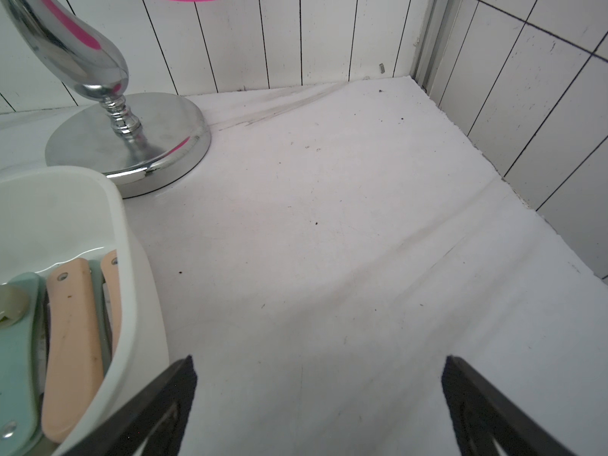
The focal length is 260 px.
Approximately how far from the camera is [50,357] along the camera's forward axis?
14.3 centimetres

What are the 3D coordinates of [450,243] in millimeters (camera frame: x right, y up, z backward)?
(123, -12, -207)

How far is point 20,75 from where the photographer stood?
335 mm

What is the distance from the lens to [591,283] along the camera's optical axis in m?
0.183

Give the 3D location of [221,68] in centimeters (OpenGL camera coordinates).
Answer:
(-11.7, 21.1, -37.1)

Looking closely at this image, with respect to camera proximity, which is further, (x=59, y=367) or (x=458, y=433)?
(x=59, y=367)

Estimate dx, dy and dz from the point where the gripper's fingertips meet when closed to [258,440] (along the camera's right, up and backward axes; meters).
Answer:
(-0.029, -0.050, -0.037)

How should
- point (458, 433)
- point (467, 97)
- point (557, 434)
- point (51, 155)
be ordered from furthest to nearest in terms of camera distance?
point (467, 97), point (51, 155), point (557, 434), point (458, 433)

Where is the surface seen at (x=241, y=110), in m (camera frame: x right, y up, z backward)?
(-0.081, 0.144, -0.340)

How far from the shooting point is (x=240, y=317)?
169 millimetres

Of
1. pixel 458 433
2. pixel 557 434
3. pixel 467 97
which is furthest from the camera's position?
pixel 467 97

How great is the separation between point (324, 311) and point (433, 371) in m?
0.074

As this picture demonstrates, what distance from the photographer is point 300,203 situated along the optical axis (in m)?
0.236

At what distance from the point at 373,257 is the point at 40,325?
0.217m

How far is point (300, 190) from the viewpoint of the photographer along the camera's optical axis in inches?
9.74

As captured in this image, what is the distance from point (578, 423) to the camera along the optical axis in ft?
0.437

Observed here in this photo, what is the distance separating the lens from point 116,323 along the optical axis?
154mm

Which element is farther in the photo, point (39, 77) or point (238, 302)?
point (39, 77)

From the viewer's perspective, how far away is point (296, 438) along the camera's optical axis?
0.132 m

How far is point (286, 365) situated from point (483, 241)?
184mm

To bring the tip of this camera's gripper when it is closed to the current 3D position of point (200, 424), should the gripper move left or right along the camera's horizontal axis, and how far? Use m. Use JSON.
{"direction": "left", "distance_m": 0.060}

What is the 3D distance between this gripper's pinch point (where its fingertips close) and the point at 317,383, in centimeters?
6.2

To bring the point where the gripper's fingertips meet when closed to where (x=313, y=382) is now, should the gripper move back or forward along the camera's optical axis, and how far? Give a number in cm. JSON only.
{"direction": "forward", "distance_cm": 5.2}

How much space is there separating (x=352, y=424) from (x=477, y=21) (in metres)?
0.436

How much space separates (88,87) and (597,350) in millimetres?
414

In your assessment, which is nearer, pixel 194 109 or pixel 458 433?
pixel 458 433

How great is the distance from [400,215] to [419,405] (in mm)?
137
